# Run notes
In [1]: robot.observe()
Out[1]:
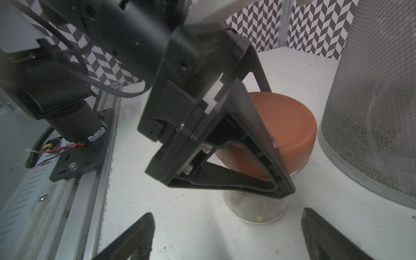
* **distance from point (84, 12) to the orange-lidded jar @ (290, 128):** 14 cm.
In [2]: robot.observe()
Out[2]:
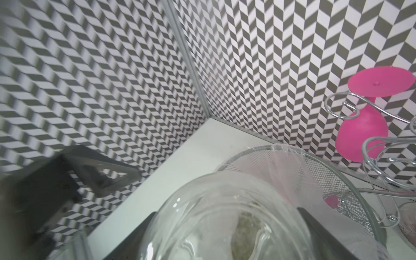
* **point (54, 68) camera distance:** 39 cm.
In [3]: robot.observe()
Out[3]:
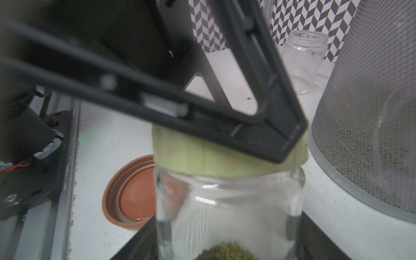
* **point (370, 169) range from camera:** 14 cm.
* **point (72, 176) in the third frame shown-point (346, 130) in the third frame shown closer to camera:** Point (346, 130) in the third frame shown.
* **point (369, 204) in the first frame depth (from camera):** 16 cm.
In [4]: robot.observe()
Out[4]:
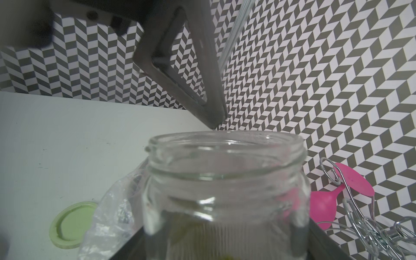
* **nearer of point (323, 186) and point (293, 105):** Point (323, 186).
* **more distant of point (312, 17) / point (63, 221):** Point (312, 17).
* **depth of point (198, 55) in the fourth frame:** 8 cm.
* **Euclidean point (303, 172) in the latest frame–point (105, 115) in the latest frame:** 67 cm.
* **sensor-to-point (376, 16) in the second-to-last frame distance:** 12 cm.
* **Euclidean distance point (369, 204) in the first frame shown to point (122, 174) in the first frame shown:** 32 cm.
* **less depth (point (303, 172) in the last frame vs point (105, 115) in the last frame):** Point (303, 172) in the last frame.
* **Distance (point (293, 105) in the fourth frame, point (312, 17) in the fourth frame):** 23 cm.
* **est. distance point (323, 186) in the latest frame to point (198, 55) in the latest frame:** 43 cm.
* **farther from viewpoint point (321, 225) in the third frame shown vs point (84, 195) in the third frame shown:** Point (84, 195) in the third frame shown.
